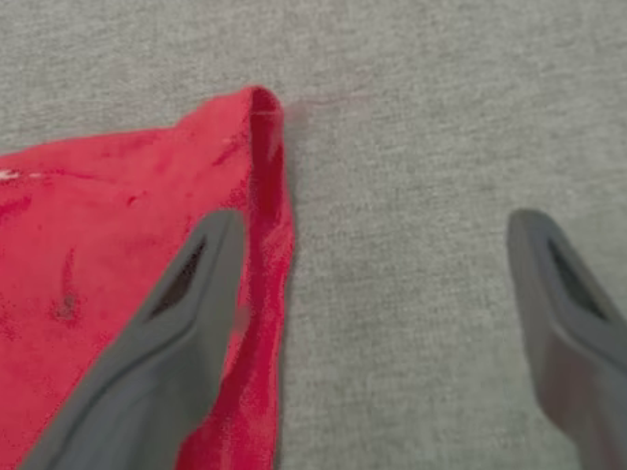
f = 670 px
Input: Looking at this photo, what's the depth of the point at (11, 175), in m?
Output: 0.168 meters
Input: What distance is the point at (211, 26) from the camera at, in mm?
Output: 179 millimeters
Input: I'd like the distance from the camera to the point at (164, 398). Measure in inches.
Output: 3.2 inches
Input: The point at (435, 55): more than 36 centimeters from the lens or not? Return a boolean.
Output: false
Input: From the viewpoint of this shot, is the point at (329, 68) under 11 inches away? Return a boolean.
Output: true
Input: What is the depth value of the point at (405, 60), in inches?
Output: 6.2 inches
